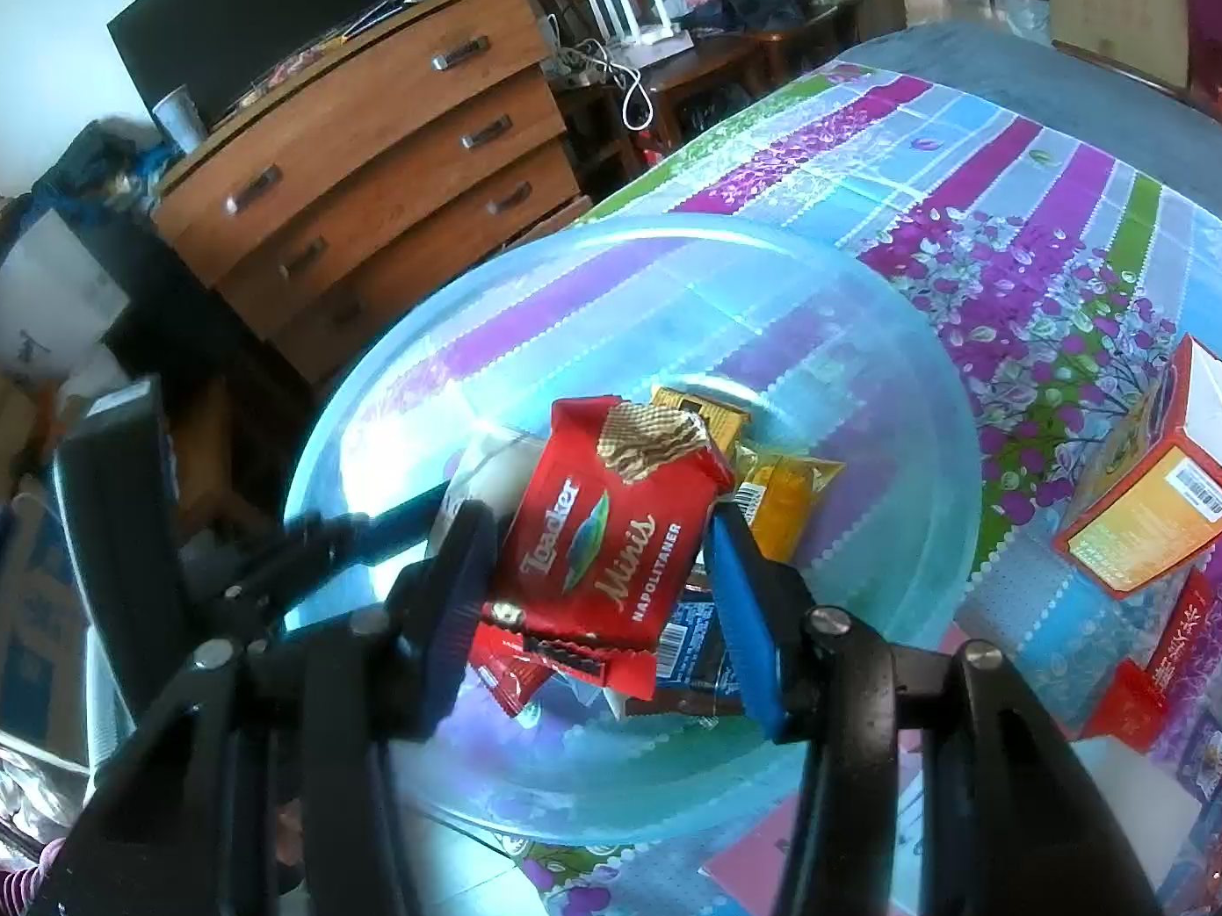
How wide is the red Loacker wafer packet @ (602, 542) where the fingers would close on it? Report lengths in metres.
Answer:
About 0.038m
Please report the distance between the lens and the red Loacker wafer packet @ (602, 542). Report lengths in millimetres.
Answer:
About 110mm
